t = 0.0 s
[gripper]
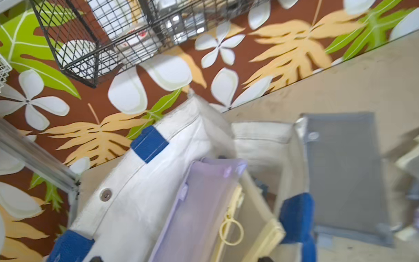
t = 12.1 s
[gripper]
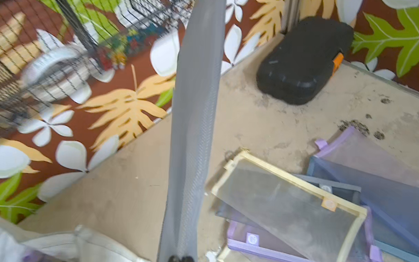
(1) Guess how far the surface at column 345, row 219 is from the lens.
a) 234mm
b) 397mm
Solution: b
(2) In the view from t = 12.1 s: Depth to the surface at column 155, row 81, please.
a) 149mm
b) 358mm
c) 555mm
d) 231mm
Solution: c
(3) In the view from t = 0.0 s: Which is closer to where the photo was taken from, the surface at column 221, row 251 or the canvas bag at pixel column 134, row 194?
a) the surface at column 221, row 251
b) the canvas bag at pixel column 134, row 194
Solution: a
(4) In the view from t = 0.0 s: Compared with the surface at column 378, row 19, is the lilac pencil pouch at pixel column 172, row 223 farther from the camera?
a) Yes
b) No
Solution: b
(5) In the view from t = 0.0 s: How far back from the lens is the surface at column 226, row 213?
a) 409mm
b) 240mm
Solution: b
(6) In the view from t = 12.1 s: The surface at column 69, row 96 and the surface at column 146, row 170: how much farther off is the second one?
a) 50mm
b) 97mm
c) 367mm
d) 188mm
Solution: b
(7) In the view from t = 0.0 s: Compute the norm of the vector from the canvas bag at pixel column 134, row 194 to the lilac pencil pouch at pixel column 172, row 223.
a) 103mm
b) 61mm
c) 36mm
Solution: b
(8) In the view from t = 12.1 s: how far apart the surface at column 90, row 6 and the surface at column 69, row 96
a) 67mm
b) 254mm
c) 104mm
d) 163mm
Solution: d
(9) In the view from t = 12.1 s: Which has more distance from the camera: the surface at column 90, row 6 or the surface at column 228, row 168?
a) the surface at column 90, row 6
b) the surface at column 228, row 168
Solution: b
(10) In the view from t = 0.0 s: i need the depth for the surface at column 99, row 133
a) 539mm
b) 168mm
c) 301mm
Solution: a
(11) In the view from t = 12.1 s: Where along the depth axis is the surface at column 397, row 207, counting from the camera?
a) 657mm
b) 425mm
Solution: b
